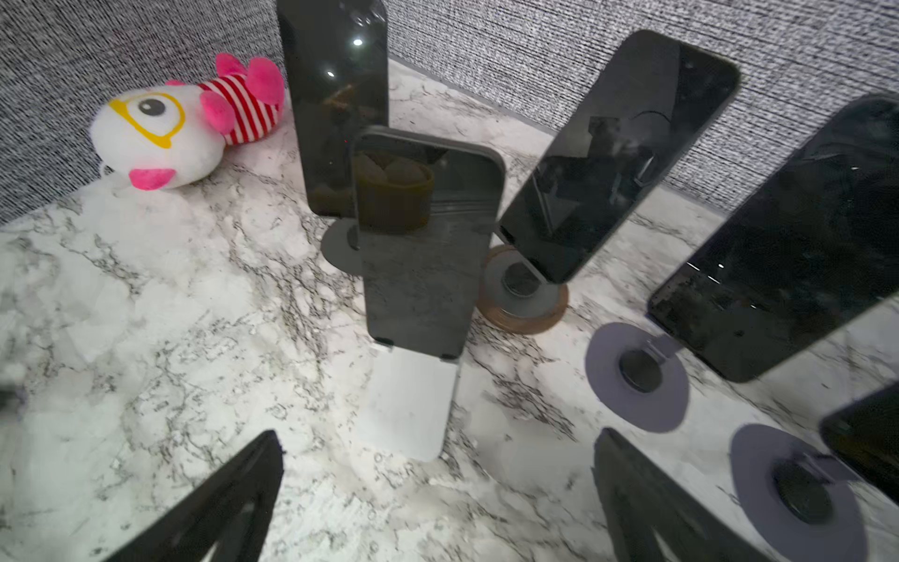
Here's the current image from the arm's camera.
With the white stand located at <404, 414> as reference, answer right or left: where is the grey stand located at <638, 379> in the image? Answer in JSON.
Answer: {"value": "right"}
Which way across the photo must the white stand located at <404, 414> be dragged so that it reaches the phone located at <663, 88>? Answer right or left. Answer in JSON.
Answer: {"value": "right"}
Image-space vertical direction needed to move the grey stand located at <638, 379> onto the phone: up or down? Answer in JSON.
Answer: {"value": "up"}
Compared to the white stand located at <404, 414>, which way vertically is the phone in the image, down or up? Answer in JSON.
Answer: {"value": "up"}
